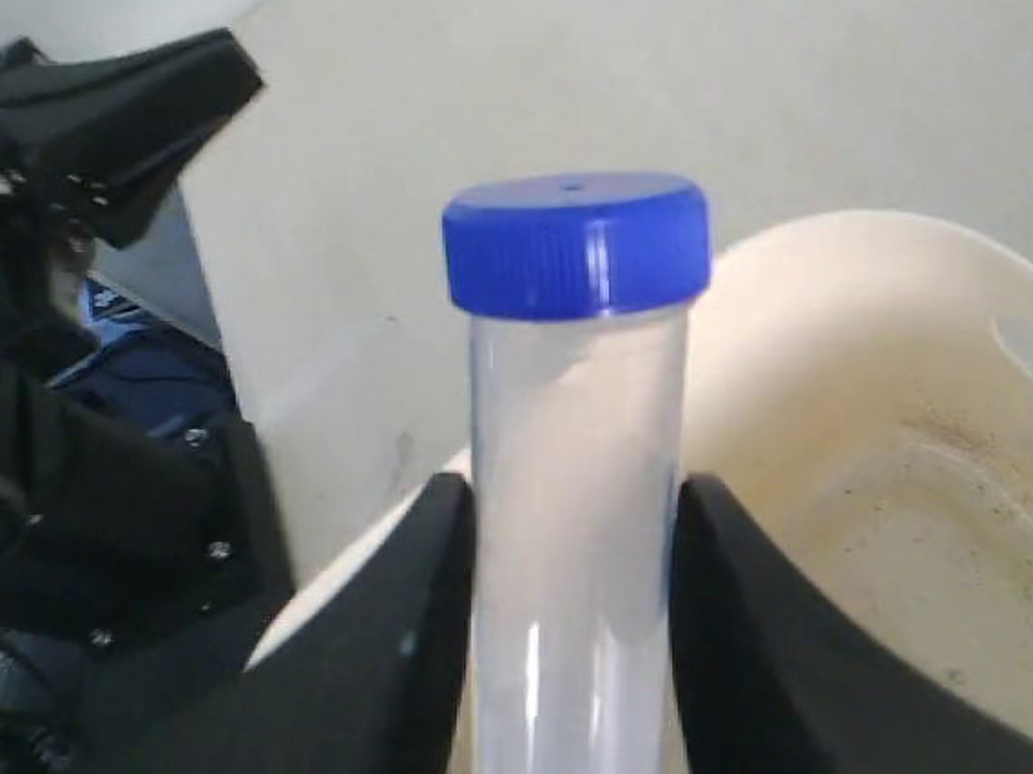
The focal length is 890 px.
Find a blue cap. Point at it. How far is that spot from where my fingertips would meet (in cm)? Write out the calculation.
Where the fingertips would meet: at (573, 538), depth ~ 12.0 cm
Blue cap: at (598, 243), depth ~ 9.0 cm
Forward = object depth - fingertip depth = 9.0 - 12.0 = -3.0 cm
Right of the fingertips ~ 0.3 cm
Down from the fingertips ~ -3.8 cm
Straight-line distance = sqrt(forward**2 + right**2 + down**2) = sqrt((-3.0)**2 + 0.3**2 + (-3.8)**2) = 4.9 cm
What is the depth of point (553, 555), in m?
0.10
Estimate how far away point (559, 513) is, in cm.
10.0
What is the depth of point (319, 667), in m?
0.07
